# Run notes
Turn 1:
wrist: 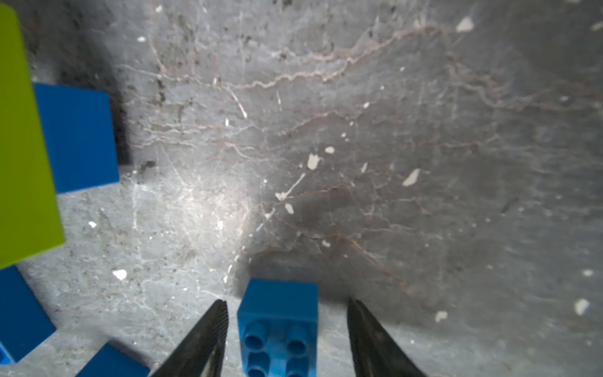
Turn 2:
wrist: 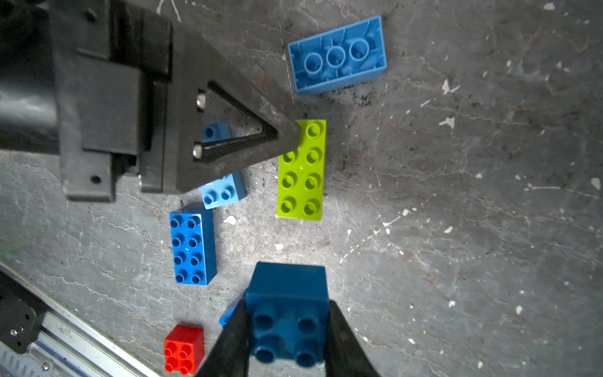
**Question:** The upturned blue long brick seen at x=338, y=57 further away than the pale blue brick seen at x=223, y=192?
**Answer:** No

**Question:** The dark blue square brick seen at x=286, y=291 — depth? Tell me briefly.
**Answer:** That's 3.3 inches.

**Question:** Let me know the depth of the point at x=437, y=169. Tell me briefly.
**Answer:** 6.7 inches from the camera.

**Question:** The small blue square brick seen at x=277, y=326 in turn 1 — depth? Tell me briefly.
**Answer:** Maybe 3.3 inches.

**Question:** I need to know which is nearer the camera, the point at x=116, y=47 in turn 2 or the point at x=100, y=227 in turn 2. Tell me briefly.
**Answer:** Should be the point at x=116, y=47 in turn 2.

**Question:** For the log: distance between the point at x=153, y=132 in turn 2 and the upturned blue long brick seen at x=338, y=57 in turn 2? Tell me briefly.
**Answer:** ~5.1 inches

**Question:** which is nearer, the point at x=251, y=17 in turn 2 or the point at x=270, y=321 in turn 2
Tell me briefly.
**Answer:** The point at x=270, y=321 in turn 2 sits closer.

